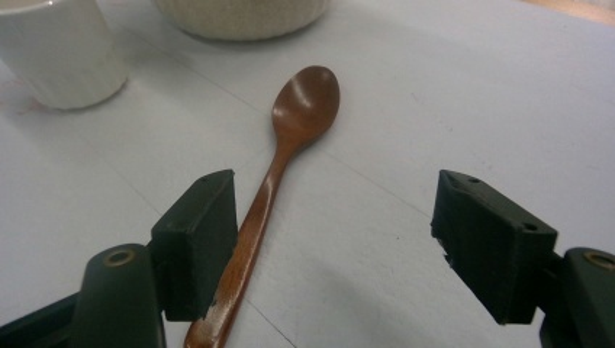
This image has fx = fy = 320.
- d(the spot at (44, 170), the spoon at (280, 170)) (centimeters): 14.1
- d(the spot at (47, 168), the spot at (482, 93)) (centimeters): 29.6
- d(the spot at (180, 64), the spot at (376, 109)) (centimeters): 15.8
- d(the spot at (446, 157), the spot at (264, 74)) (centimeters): 14.4
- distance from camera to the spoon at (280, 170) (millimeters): 177
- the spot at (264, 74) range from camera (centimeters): 24.3
